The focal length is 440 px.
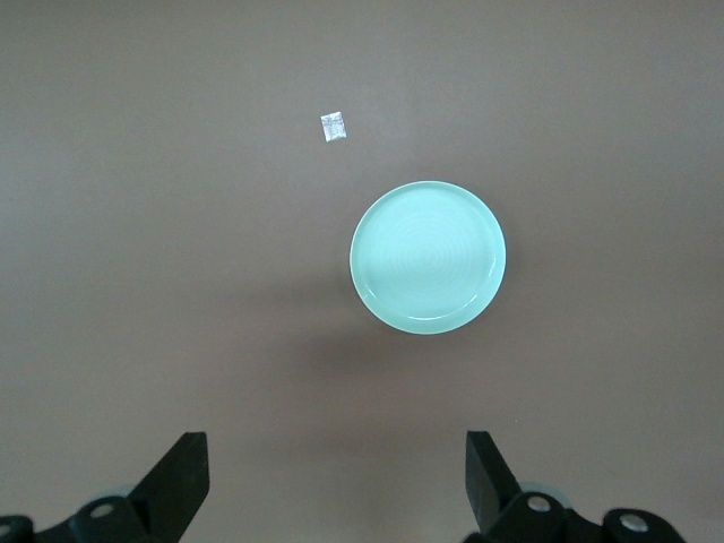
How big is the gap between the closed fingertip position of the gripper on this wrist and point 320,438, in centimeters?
45.4

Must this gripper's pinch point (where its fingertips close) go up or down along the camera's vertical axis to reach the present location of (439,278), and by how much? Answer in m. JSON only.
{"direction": "up", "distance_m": 0.059}

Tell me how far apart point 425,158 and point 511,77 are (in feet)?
0.43

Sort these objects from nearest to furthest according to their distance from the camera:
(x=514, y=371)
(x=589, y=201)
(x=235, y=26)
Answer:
(x=235, y=26), (x=589, y=201), (x=514, y=371)

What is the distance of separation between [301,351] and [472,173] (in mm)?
304

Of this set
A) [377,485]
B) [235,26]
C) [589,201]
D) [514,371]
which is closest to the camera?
[235,26]

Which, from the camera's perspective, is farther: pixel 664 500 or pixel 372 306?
pixel 664 500

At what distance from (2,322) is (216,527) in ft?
1.31

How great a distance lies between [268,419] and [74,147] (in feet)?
1.35

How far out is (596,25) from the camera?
47.7cm

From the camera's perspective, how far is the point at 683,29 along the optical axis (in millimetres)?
476

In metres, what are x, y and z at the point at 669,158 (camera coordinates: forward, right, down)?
(0.504, 0.352, -0.136)

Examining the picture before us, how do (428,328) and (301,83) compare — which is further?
(428,328)

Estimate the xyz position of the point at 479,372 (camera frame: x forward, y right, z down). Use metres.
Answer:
(0.564, 0.146, 0.124)

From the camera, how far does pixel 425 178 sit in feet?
1.69

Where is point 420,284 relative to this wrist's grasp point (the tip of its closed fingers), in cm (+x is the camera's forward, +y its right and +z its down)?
(37.6, 7.8, -5.2)

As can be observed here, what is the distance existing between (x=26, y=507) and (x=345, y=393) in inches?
19.31

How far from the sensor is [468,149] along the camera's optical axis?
507mm

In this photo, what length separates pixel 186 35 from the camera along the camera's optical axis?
1.597 ft

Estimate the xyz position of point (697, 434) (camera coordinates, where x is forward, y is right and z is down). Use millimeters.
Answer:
(576, 440, 210)

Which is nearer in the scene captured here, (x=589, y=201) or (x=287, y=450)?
(x=589, y=201)

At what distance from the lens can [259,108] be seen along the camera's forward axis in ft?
1.65

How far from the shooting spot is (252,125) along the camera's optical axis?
19.91 inches

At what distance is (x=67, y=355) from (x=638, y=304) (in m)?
0.73

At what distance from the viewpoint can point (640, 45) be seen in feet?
1.57

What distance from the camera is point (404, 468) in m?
0.59

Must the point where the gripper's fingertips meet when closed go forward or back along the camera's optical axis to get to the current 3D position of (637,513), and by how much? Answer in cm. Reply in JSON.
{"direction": "back", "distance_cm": 6.6}
